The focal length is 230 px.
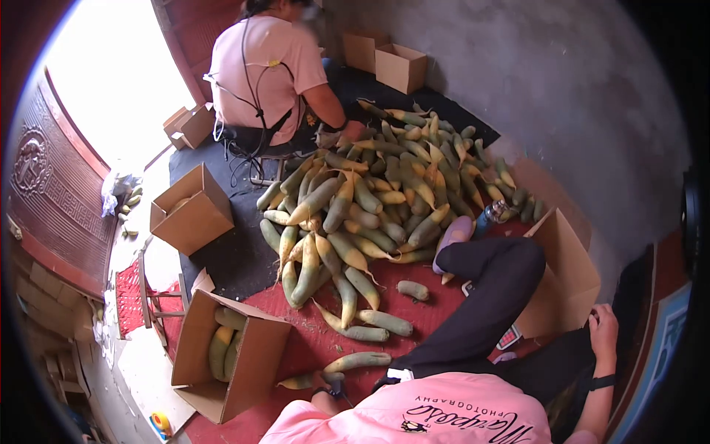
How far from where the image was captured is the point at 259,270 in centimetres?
88.8

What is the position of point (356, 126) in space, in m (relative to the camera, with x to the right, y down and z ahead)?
(0.013, -0.428, 0.937)

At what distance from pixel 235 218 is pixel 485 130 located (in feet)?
5.597

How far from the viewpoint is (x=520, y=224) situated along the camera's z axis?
0.910 m

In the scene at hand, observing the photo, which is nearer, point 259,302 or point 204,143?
point 259,302

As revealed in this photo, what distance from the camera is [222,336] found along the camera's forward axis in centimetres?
57.4

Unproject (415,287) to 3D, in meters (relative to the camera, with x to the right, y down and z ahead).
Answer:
(0.223, 0.229, 0.775)

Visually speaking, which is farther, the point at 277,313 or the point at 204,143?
the point at 204,143

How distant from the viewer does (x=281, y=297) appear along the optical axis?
82.0 cm

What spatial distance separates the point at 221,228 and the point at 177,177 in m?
0.800

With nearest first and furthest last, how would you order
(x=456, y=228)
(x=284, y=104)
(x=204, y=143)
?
(x=284, y=104)
(x=456, y=228)
(x=204, y=143)

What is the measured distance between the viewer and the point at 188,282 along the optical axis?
86.7 centimetres

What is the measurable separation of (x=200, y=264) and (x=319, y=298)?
63.1cm

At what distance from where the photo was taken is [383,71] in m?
1.492

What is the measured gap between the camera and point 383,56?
1.390 metres

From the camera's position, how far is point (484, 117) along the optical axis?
4.395ft

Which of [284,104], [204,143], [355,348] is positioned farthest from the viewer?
[204,143]

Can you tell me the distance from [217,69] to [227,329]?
2.881 feet

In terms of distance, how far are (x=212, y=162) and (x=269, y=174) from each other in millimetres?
493

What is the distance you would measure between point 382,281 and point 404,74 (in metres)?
1.416

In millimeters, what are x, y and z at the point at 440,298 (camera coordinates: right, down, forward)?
(336, 288, 793)

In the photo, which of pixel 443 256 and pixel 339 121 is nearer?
pixel 443 256

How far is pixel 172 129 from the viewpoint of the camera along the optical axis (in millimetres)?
1198
